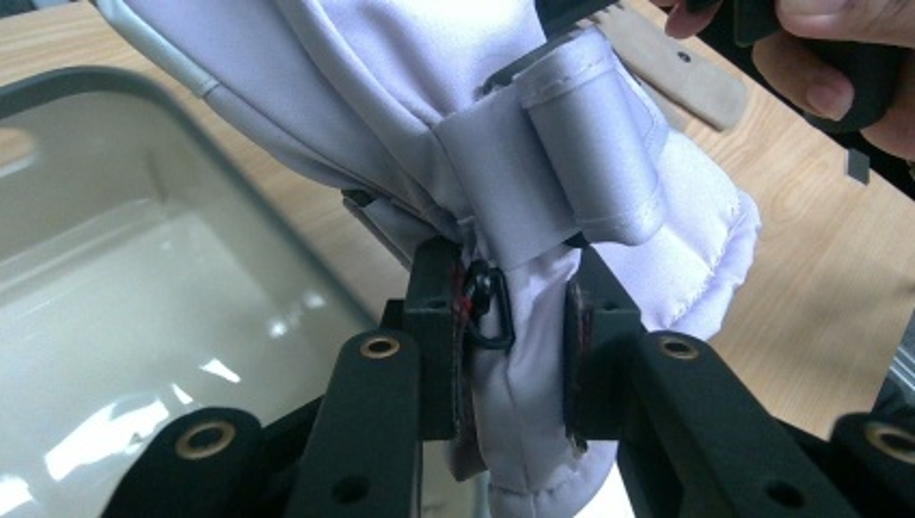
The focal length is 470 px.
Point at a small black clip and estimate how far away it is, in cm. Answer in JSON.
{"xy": [484, 279], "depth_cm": 8.6}
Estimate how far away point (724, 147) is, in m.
0.427
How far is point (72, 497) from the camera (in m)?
0.204
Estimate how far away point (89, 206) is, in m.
0.267
